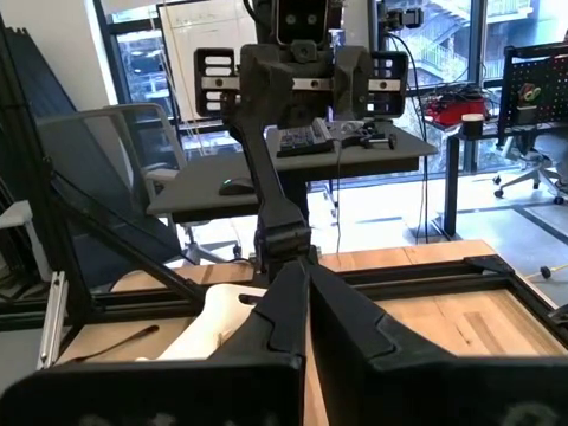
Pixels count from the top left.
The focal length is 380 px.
what is distance of pixel (438,181) to the camera
Answer in feet. Use a full sentence.
Looking through the camera, pixel (438,181) is about 10.5 ft away.
Which one is deeper in the image, pixel (4,241) or pixel (288,159)? Use a full sentence.
Of pixel (288,159) and pixel (4,241), the more remote from the camera is pixel (4,241).
what is distance of pixel (469,207) to the camera
Answer in feet. Use a full sentence.
The z-distance from the camera to pixel (469,207) is 10.3 ft.
i need the depth for pixel (182,202)
Answer in feet. Use a full sentence.
Pixel (182,202) lies at roughly 3.4 ft from the camera.
Need depth of pixel (68,102) from the camera. Answer in feet. Use a full sentence.
Looking through the camera, pixel (68,102) is about 9.5 ft away.
depth from camera for pixel (450,94)
Answer in feet. Use a full sentence.
Measured from the camera, pixel (450,94) is 8.1 ft away.
